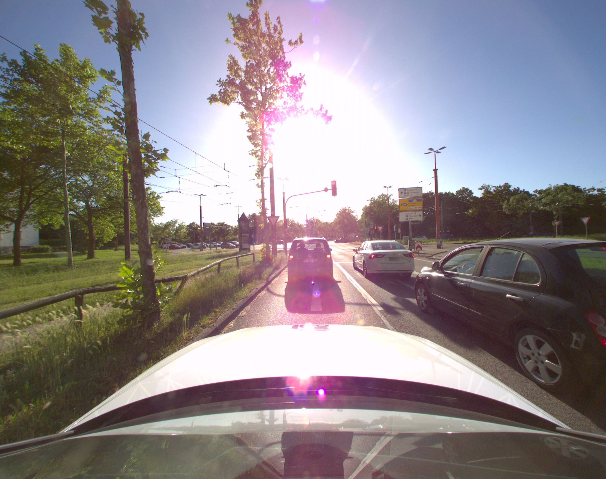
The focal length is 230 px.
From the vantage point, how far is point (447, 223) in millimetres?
63761

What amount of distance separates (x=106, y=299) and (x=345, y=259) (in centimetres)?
1354

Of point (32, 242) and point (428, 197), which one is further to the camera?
point (428, 197)

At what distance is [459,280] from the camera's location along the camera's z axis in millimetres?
3629

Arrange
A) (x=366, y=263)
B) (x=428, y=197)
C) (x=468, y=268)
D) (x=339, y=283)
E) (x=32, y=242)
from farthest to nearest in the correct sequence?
(x=428, y=197) → (x=32, y=242) → (x=366, y=263) → (x=339, y=283) → (x=468, y=268)

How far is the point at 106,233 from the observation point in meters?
32.1

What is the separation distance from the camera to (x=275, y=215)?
14692mm

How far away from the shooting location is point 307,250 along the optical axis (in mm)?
9992

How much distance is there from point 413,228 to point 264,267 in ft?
234

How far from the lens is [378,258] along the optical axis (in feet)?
27.1

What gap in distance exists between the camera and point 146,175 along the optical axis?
12.3ft

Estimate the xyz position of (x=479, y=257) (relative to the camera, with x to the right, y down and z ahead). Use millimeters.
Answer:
(2501, 281, 3300)

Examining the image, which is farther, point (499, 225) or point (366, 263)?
point (499, 225)

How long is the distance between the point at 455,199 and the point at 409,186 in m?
49.3

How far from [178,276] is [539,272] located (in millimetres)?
6300

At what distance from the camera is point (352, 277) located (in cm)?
892

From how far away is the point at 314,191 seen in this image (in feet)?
57.8

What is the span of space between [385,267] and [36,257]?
141 feet

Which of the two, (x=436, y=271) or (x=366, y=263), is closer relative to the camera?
(x=436, y=271)

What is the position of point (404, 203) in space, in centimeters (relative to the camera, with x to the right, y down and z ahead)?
(955, -338, 2219)

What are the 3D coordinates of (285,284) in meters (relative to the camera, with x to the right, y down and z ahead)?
(-0.76, 1.58, 7.81)

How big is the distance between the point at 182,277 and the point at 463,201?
234 feet

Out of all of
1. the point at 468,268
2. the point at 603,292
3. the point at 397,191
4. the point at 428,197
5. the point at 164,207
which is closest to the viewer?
the point at 603,292
